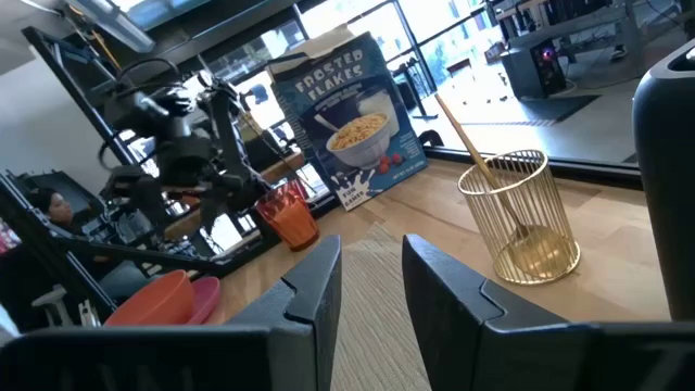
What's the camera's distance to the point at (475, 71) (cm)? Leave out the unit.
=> 381.0
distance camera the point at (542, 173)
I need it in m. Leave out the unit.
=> 0.303
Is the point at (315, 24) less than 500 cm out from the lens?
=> yes
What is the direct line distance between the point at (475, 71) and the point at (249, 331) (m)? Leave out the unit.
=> 4.279
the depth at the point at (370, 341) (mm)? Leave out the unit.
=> 382
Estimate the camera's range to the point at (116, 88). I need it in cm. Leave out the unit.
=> 48.8
